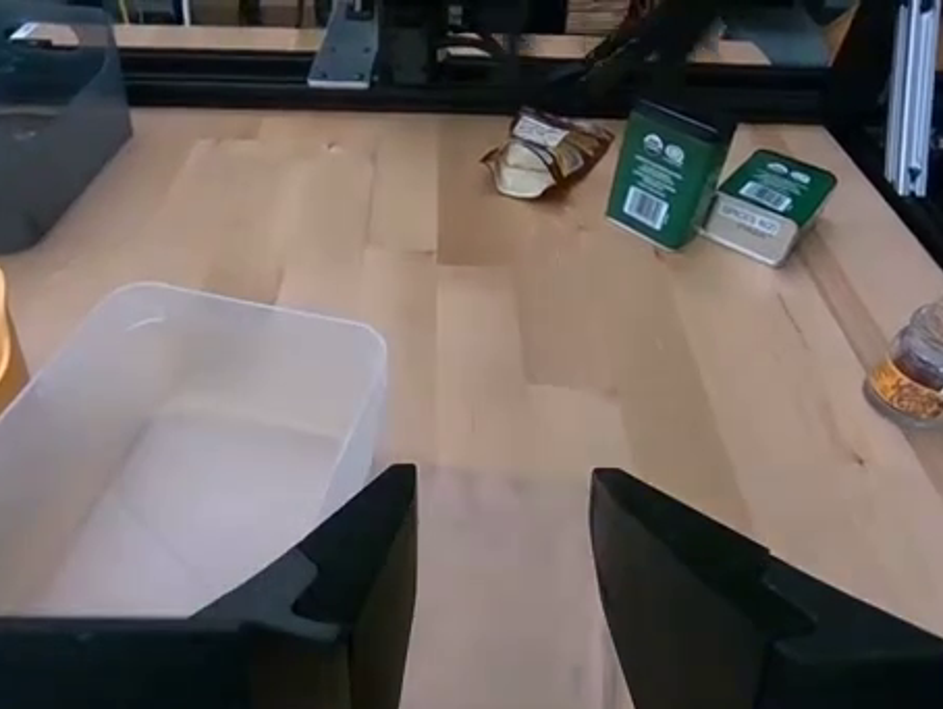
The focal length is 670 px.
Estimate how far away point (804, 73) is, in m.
0.58
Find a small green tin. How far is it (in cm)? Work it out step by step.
Location: (676, 144)
Opposite edges: (650, 240), (684, 113)
Apparent size = √((684 − 650)² + (240 − 113)²) = 131 px
Physical size ≈ 7.9 cm
Distance = focal length × physical size / apparent size = 670 × 7.9 / 131 = 40.4 cm
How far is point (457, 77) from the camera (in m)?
0.57
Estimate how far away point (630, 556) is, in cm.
8.6
